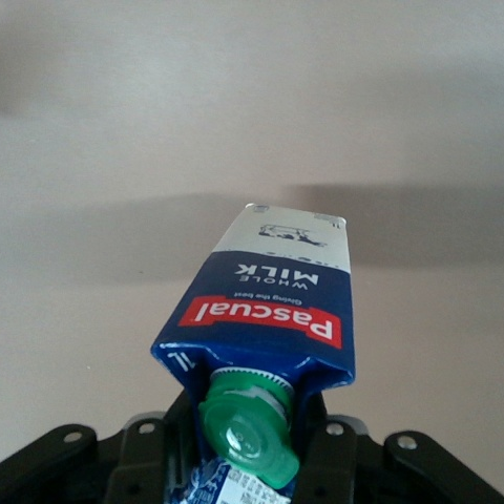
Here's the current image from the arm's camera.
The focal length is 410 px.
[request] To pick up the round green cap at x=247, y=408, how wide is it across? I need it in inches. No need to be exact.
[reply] roughly 1 inch
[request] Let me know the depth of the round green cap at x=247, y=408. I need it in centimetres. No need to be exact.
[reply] roughly 12 centimetres
